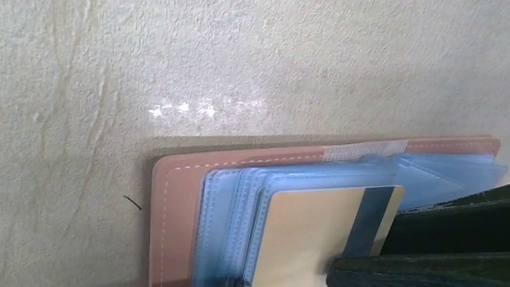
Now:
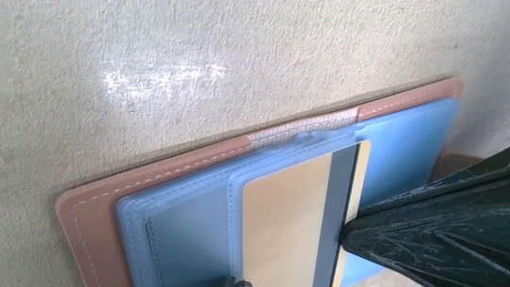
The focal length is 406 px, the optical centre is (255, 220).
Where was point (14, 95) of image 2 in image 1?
[255, 49]
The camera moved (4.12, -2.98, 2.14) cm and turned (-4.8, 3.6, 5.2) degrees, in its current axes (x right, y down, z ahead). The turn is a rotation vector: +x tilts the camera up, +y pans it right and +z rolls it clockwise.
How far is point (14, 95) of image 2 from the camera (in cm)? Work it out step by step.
Match in image 1: (255, 49)
Lens distortion: small
Without the rotation = (255, 49) rotated by (4.8, -3.6, -5.2) degrees = (211, 9)
Parallax in x = 211 - 14 = 197 px
Pixels from centre = 211 - 255 = -44 px
Depth = (focal length * move right - pixels from centre * move ahead) / parallax = (406 * 4.12 - (-44) * 2.14) / 197 = (1672.72 - (-94.16)) / 197 = 1766.88 / 197 = 9.0 cm
